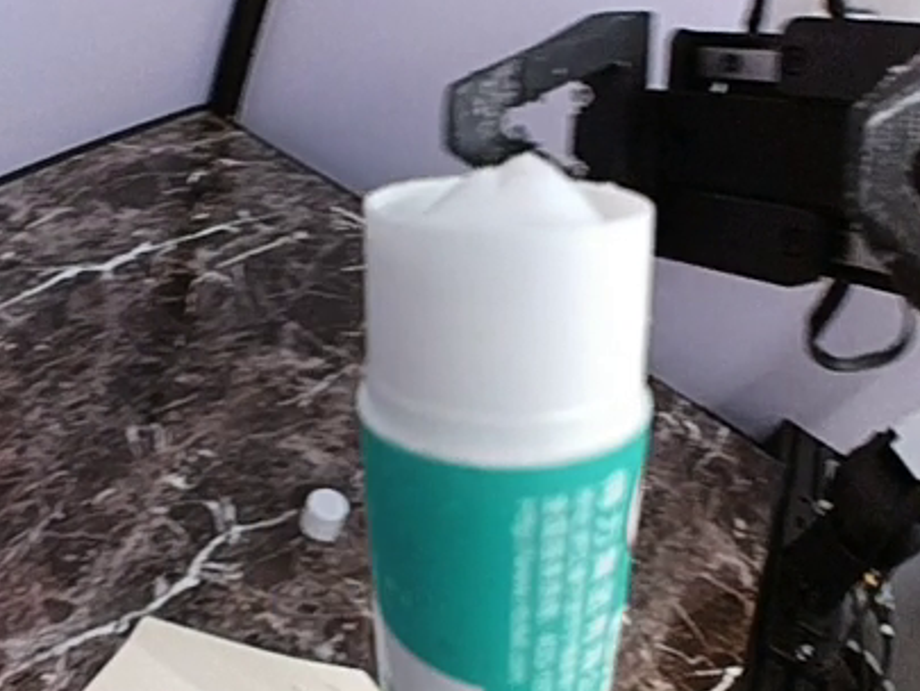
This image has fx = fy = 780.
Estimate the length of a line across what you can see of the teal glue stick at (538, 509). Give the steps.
Physical span ≈ 2.2 cm
Endpoints: (370, 508), (638, 511)
Apparent span = √((638 − 370)² + (511 − 508)²) = 268 px
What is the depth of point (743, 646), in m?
0.513
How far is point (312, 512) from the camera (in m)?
0.446
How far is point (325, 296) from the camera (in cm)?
63.3
